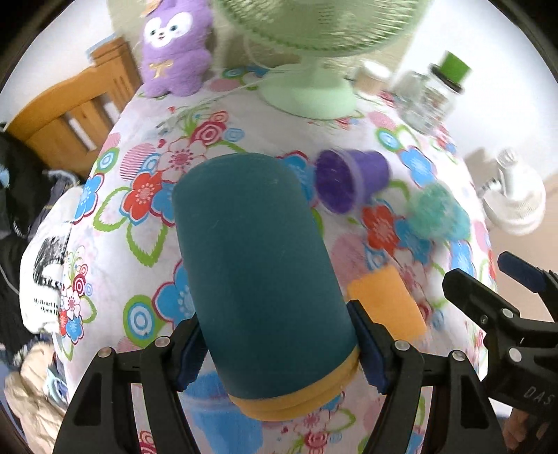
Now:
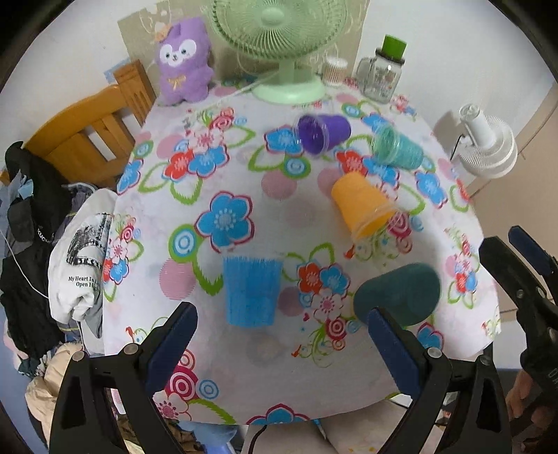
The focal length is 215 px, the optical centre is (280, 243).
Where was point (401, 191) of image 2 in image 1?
[432, 274]
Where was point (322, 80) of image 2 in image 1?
[353, 88]
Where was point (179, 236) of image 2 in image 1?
[134, 311]
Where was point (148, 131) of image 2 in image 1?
[118, 133]
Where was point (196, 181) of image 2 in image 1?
[160, 228]
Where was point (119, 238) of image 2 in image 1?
[72, 287]
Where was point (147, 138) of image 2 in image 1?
[115, 143]
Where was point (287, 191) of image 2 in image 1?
hidden
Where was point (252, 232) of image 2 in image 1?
hidden
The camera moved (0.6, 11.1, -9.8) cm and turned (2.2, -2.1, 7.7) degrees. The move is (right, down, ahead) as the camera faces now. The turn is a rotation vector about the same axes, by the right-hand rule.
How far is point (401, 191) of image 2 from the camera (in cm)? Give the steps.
Match in image 1: (432, 274)
Lens distortion: too large to triangulate
Estimated depth ~ 32.2 cm
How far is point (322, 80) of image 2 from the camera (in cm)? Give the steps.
Match in image 1: (353, 88)
Lens distortion: too large to triangulate
Estimated depth ~ 43.7 cm
